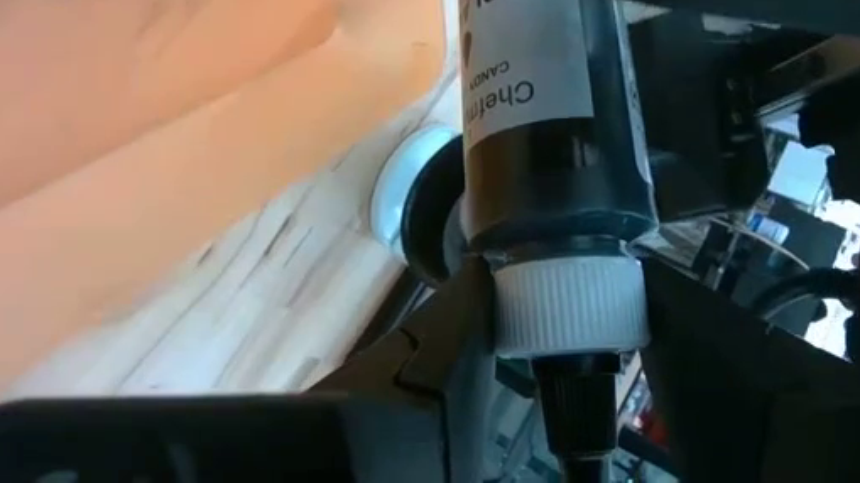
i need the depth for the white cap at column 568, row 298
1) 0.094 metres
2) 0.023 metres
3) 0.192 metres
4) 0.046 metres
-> 1
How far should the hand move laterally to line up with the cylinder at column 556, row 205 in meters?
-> 0.003 metres to the left
